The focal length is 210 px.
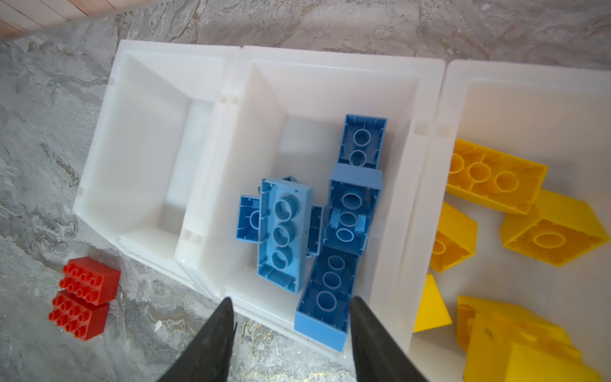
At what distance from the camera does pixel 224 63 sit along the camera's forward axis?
147 millimetres

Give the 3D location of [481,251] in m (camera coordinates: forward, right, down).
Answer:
(0.157, 0.141, 0.044)

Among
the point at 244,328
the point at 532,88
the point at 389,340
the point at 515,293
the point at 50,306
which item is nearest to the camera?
the point at 389,340

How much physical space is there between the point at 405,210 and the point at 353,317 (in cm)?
5.3

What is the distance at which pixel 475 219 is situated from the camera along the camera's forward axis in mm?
160

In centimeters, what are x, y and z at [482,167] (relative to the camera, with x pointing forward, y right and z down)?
(14.5, 13.1, -1.3)

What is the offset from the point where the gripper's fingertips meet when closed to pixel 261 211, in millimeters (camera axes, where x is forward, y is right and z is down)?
(43, -18, -36)

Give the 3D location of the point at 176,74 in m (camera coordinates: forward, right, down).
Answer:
(0.192, -0.102, -0.095)

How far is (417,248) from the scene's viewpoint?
102 millimetres

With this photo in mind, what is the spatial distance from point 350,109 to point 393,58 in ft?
0.168

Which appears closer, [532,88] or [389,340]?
[389,340]

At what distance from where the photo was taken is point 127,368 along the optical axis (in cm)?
23.9

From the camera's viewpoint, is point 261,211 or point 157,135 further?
point 157,135

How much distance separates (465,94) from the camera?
10.3cm

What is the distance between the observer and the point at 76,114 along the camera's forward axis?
0.312 m

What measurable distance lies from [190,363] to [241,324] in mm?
163

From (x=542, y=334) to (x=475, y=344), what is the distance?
0.098 ft

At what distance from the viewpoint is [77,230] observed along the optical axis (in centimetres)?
28.5

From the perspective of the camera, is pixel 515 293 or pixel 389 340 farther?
pixel 515 293

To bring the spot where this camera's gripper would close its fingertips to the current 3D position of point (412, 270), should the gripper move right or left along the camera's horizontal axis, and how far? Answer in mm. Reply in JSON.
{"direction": "right", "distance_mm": 59}

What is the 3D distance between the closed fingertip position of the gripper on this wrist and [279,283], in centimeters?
4.6

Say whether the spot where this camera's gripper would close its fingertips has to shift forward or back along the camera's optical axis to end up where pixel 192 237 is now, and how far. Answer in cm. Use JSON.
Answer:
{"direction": "forward", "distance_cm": 4.4}

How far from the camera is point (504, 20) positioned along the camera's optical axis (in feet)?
0.557

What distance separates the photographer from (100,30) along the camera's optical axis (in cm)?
31.6

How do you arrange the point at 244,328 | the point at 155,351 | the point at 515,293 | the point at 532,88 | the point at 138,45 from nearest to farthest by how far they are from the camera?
the point at 532,88, the point at 515,293, the point at 138,45, the point at 244,328, the point at 155,351

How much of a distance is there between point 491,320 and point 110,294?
35.0 centimetres
